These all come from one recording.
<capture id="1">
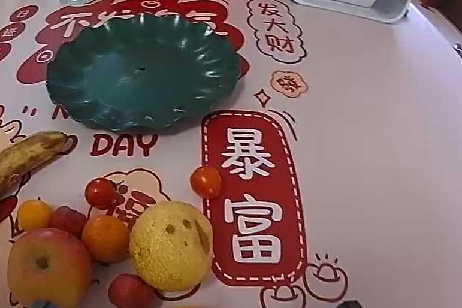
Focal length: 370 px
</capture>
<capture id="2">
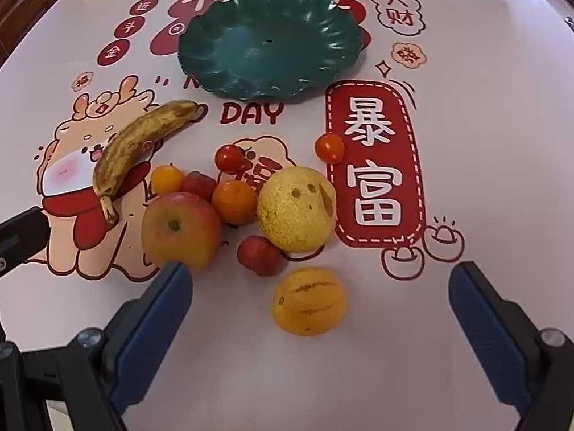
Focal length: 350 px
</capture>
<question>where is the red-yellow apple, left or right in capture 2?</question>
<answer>Left.</answer>
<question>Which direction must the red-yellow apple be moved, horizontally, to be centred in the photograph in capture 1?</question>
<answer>Right.</answer>
